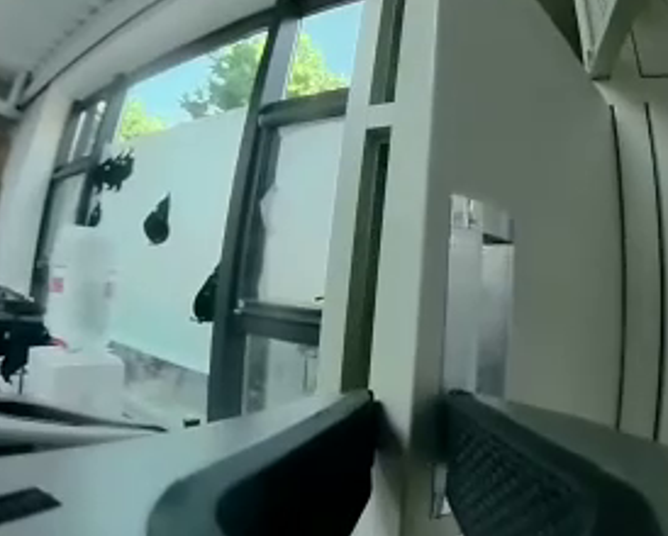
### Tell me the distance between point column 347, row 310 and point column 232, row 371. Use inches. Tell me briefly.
Going straight from point column 347, row 310 to point column 232, row 371 covers 49.3 in.

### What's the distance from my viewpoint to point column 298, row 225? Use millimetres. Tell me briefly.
Relative to the camera, point column 298, row 225 sits at a depth of 1411 mm.

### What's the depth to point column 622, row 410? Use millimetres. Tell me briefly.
Point column 622, row 410 lies at roughly 233 mm from the camera.

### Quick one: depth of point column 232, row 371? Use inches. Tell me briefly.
From where the picture was taken, point column 232, row 371 is about 59.2 in away.

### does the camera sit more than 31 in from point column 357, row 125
no

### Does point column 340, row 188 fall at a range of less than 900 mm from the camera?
yes

